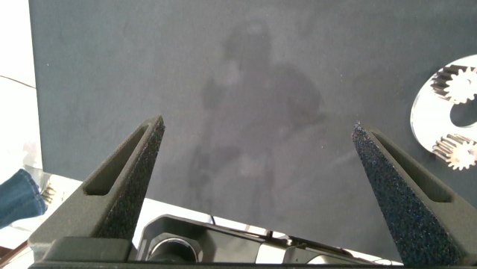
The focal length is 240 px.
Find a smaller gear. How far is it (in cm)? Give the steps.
Position in the image: (456, 149)
Endpoints: (455, 134), (455, 169)
Size in pixels = 169 - 134 = 35 px
True size ≈ 4.8 cm
Distance from the camera = focal length × true size / size in pixels = 240 × 4.8 / 35 = 32.9 cm
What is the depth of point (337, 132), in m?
0.34
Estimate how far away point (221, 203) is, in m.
0.40
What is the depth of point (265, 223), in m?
0.41
